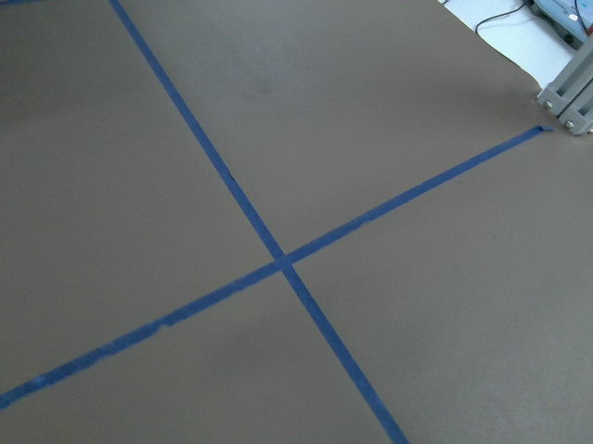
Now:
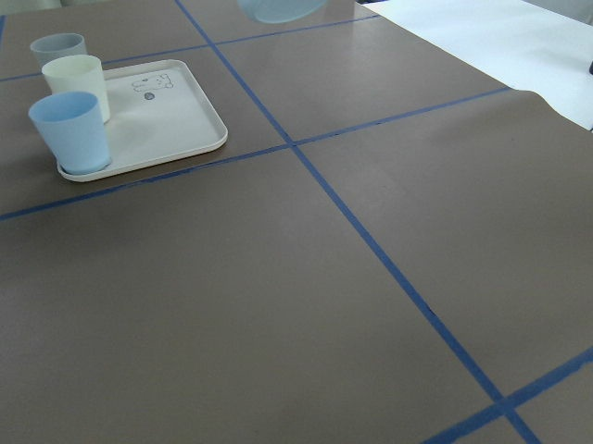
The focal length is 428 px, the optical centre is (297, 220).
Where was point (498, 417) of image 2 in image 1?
[275, 273]
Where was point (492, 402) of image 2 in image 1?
[272, 260]
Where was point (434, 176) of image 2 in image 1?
[263, 34]
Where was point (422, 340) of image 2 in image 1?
[216, 205]
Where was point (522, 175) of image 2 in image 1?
[354, 39]
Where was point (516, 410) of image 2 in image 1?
[293, 265]
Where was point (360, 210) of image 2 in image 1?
[174, 69]
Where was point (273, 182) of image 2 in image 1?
[73, 31]
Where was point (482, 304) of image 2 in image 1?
[283, 170]
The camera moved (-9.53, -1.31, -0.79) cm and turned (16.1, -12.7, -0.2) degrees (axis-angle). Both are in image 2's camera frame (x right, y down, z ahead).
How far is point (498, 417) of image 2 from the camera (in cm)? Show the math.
In image 1: (275, 273)
Lens distortion: small
Without the rotation = (275, 273) rotated by (-16.1, 12.7, 0.2) degrees = (373, 405)
Shift in x = 373 - 498 = -125 px
Pixels from centre = 373 - 297 = 76 px
Depth = (focal length * move right - pixels from centre * move ahead) / shift = (428 * (-9.53) - 76 * (-0.79)) / (-125) = (-4078.84 - (-60.04)) / (-125) = -4018.8 / (-125) = 32.2 cm
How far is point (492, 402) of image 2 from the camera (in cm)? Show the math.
In image 1: (272, 260)
Lens distortion: small
Without the rotation = (272, 260) rotated by (-16.1, 12.7, 0.2) degrees = (369, 390)
Shift in x = 369 - 492 = -123 px
Pixels from centre = 369 - 297 = 72 px
Depth = (focal length * move right - pixels from centre * move ahead) / shift = (428 * (-9.53) - 72 * (-0.79)) / (-123) = (-4078.84 - (-56.88)) / (-123) = -4021.96 / (-123) = 32.7 cm
